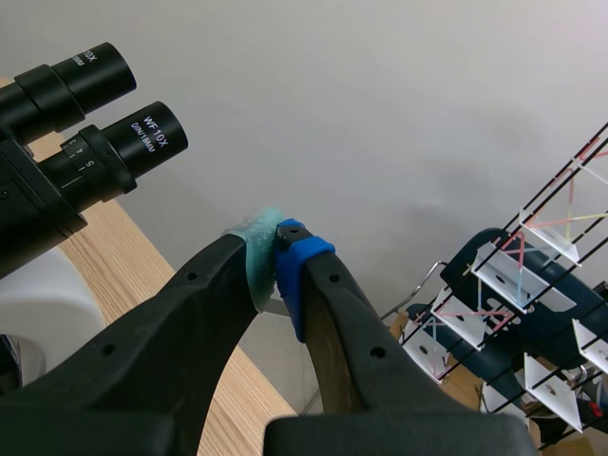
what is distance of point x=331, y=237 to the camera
About 1.303m from the camera.
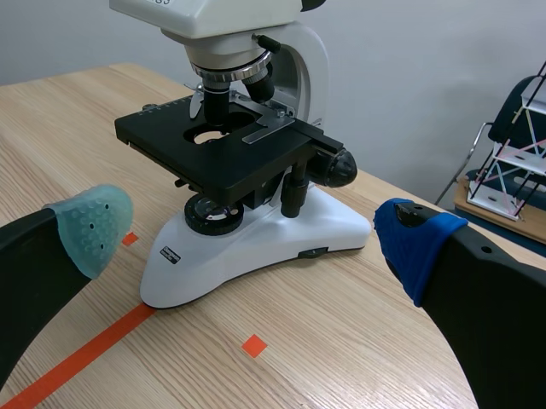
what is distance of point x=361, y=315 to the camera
About 0.393m from the camera.
